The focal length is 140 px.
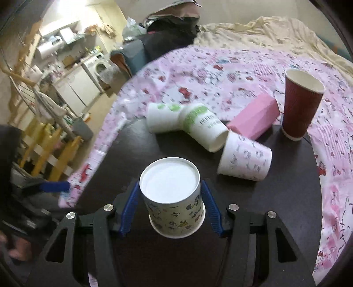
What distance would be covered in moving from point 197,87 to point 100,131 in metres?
0.364

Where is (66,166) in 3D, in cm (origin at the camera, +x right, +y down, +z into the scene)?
(-114.6, 21.7, 115.8)

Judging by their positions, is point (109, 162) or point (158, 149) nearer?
point (158, 149)

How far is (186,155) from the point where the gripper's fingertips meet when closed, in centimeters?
13.0

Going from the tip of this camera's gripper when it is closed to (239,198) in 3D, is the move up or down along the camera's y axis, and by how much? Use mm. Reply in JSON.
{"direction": "down", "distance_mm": 43}

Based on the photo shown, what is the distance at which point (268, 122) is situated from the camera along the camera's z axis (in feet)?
0.663

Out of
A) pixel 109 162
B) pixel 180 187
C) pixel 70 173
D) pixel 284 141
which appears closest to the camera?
pixel 180 187

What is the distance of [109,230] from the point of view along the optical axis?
0.198 ft

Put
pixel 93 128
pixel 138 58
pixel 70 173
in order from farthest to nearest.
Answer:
pixel 93 128
pixel 70 173
pixel 138 58

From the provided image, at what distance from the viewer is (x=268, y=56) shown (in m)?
0.422

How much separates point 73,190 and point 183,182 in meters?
0.312

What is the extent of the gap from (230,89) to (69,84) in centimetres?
257.6

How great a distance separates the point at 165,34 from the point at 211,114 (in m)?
0.887

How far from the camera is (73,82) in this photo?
1.764 meters

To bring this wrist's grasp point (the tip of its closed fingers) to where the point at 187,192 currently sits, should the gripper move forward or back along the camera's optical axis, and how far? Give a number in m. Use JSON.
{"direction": "back", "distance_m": 0.018}

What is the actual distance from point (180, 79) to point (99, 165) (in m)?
0.396

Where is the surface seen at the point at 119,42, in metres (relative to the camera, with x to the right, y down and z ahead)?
(-1.212, -2.426, 2.292)

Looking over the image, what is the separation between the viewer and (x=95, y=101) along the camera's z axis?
227.5 centimetres

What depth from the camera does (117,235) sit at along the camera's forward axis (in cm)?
6.8

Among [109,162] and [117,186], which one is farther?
[109,162]

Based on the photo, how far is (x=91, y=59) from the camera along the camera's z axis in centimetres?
196.1

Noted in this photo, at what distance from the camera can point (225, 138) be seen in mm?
219

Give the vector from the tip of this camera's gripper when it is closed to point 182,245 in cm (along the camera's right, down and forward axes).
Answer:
(1.5, 10.6, 3.1)

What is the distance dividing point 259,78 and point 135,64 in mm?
498

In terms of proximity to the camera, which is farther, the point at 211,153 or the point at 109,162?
the point at 109,162

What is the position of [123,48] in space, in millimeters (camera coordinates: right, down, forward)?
(-202, -417, 440)

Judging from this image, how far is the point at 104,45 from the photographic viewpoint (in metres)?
2.016
